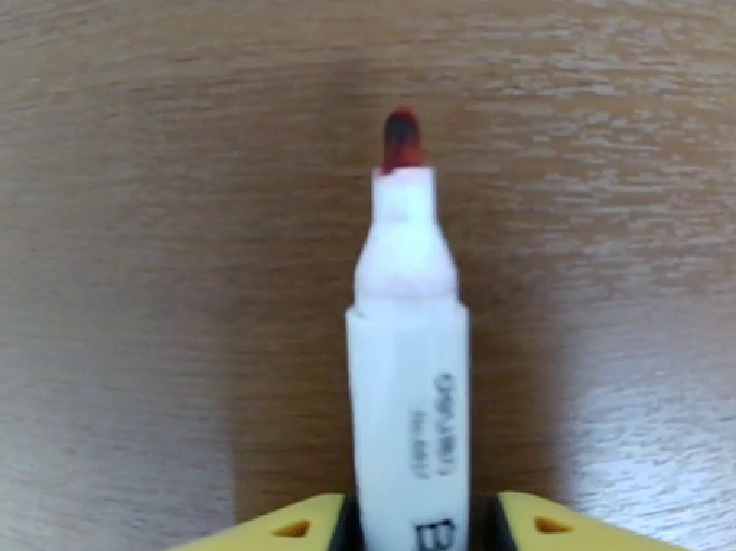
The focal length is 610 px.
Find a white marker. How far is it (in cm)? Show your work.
Pixel: (407, 322)
Endpoints: (350, 371), (468, 370)
Span in the image = √((468 - 350)² + (371 - 370)²) = 118 px
Actual span ≈ 1.5 cm
Distance = focal length × actual span / span in the image = 610 × 1.5 / 118 = 7.8 cm
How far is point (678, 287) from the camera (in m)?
0.092
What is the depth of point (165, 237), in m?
0.087
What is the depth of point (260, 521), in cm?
7.3
